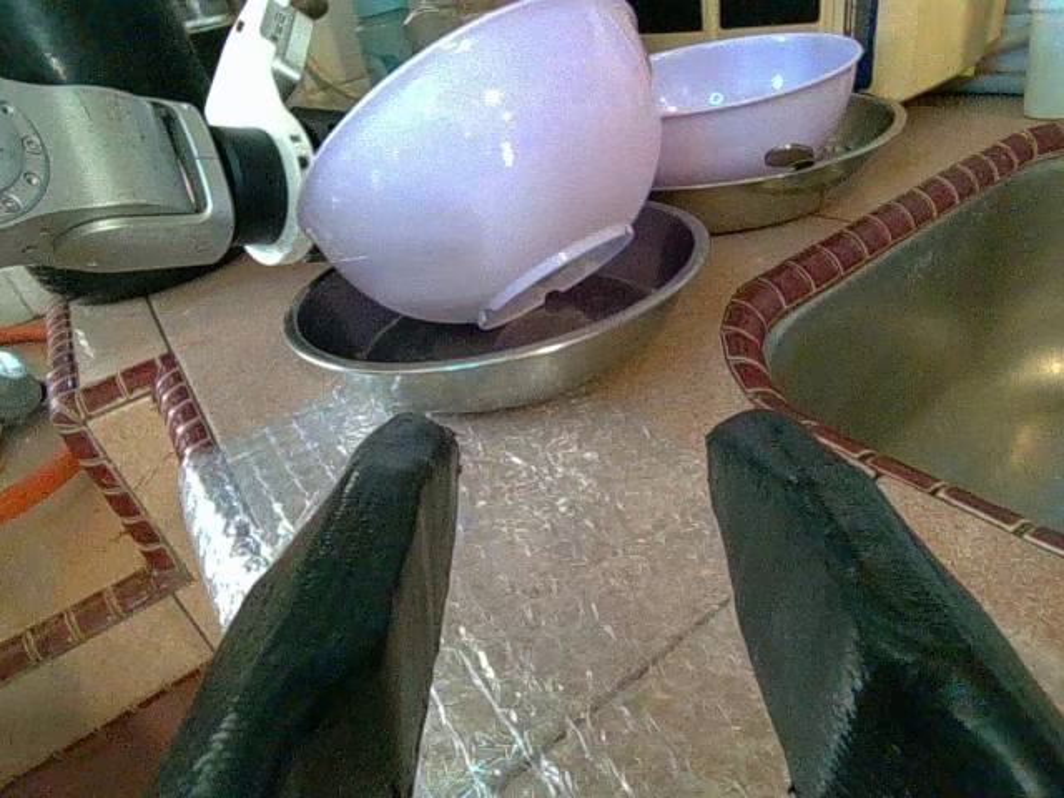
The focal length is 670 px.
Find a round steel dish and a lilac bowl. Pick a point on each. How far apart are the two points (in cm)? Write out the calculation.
Round steel dish: at (549, 358), depth ≈ 20.1 cm
Lilac bowl: at (486, 178), depth ≈ 20.2 cm
Gap across the image ≈ 5.8 cm
Depth gap = 20.2 - 20.1 = 0.1 cm
Total distance = √(gap across the image² + depth gap²) = √(5.8² + 0.1²) = 5.8 cm
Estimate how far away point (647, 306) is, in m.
0.205
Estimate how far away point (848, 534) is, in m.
0.067
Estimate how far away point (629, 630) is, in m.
0.152
